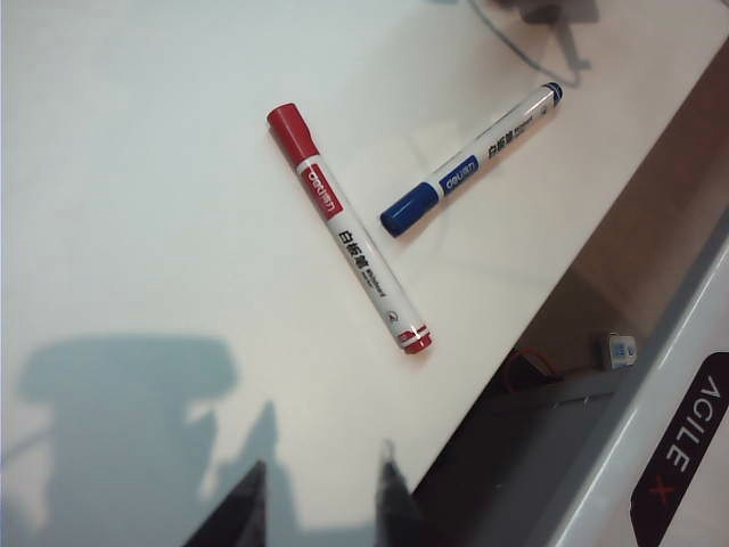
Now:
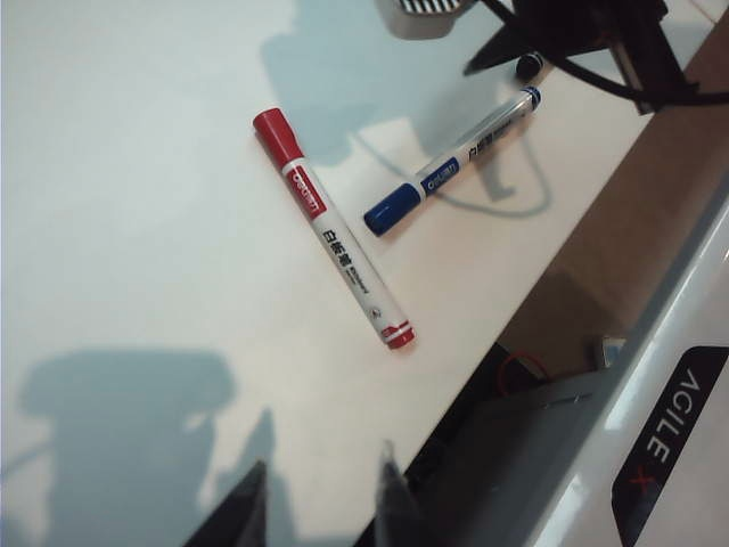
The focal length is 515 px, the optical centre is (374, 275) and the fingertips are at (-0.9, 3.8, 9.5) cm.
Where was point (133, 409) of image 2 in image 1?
[134, 398]
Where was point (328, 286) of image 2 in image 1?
[342, 287]
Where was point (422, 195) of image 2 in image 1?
[440, 194]
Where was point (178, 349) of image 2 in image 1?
[181, 339]
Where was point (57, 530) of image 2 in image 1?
[56, 521]
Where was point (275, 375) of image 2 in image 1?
[282, 371]
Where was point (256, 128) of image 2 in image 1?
[271, 124]
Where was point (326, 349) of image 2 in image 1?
[339, 351]
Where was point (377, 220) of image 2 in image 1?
[394, 220]
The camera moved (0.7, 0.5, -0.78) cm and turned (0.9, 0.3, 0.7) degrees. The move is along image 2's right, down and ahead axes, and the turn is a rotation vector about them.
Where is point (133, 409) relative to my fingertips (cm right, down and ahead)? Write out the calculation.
In image 1: (134, 398)
Lens distortion: small
Without the rotation = (134, 398) rotated by (-0.9, -0.3, -0.7) degrees = (131, 410)
Disparity in x = 131 - 133 = -2 px, too small to triangulate
Depth ~ 23.5 cm
Right of the camera = (x - centre x) * depth / focal length = (133 - 374) * 23.5 / 515 = -11.0 cm
Down from the camera = (y - centre y) * depth / focal length = (409 - 275) * 23.5 / 515 = 6.1 cm
Offset = (right, down, depth) - fingertips = (-11.0, 6.1, 23.5) - (-0.9, 3.8, 9.5) = (-10.1, 2.3, 14.0) cm
Between the fingers? no
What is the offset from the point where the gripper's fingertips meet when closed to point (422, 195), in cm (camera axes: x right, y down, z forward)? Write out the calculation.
In image 1: (440, 194)
Lens distortion: small
Without the rotation = (440, 194) rotated by (-0.9, -0.3, -0.7) degrees = (436, 202)
Disparity in x = 436 - 422 = 14 px
Pixels from centre = 436 - 374 = 62 px
Depth = (focal length * move right - pixels from centre * move ahead) / disparity = (515 * 0.7 - 62 * (-0.78)) / 14 = (360.5 - (-48.36)) / 14 = 408.86 / 14 = 29.2 cm
Right of the camera = (x - centre x) * depth / focal length = (422 - 374) * 29.2 / 515 = 2.7 cm
Down from the camera = (y - centre y) * depth / focal length = (195 - 275) * 29.2 / 515 = -4.5 cm
Offset = (right, down, depth) - fingertips = (2.7, -4.5, 29.2) - (-0.9, 3.8, 9.5) = (3.6, -8.3, 19.7) cm
Between the fingers? no
